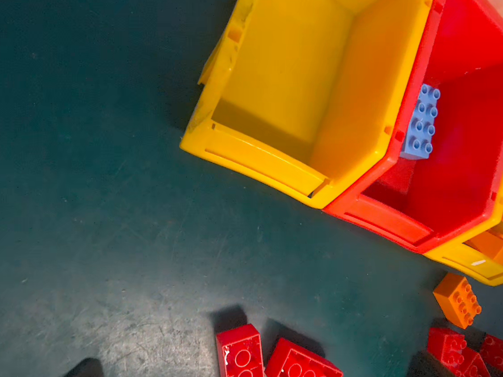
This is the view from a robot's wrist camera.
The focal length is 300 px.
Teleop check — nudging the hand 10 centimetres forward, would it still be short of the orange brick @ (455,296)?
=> yes
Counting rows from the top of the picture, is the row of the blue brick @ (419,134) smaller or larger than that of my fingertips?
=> smaller
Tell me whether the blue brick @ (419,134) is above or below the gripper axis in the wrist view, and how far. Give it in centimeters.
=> up by 0.6 centimetres
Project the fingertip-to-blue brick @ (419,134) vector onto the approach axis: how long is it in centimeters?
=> approximately 21.2 centimetres
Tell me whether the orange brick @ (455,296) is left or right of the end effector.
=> right
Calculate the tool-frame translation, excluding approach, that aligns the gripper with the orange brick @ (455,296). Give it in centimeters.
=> right by 22.1 centimetres; down by 15.0 centimetres
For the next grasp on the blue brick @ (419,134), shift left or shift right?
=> right
